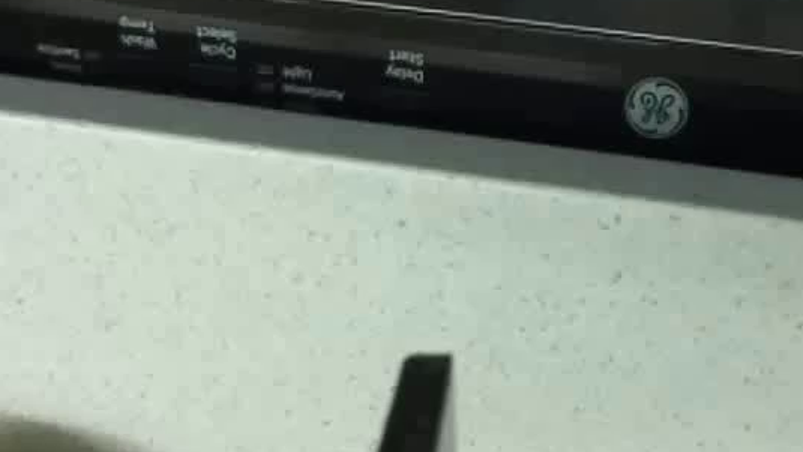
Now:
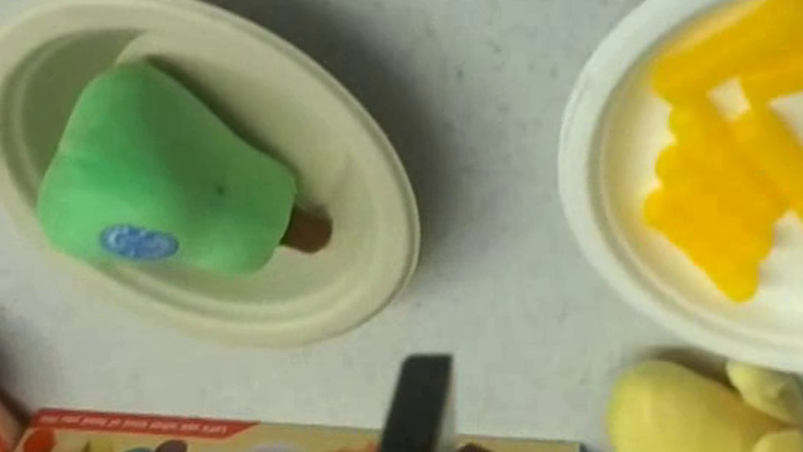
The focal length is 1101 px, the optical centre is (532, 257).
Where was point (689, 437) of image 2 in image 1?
out of view
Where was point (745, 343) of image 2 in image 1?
out of view
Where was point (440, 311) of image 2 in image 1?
out of view
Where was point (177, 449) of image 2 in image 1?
out of view
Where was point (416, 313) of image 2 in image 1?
out of view
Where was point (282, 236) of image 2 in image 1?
out of view
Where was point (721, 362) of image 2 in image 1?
out of view
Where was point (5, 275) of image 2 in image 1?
out of view
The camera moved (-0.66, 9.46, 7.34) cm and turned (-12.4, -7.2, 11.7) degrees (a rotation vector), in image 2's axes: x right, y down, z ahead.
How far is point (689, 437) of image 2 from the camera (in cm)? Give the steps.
In image 1: out of view, so can't triangulate
Depth by eye ~ 40.7 cm
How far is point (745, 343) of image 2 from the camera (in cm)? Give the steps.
In image 1: out of view, so can't triangulate
Depth by eye ~ 40.0 cm
